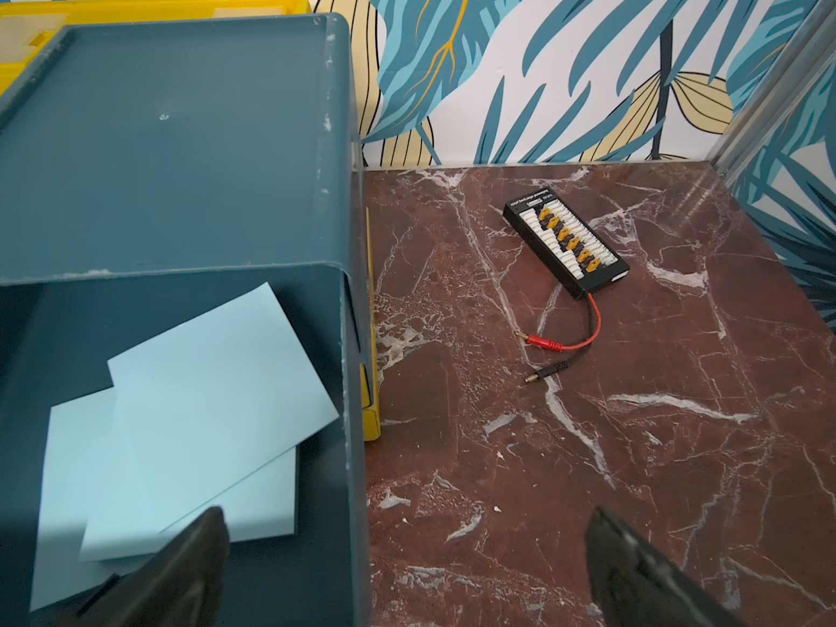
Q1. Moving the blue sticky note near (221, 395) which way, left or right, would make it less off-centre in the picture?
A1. right

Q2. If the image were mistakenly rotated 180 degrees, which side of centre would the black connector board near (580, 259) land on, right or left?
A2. left

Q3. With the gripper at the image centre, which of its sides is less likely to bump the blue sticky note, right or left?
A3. right

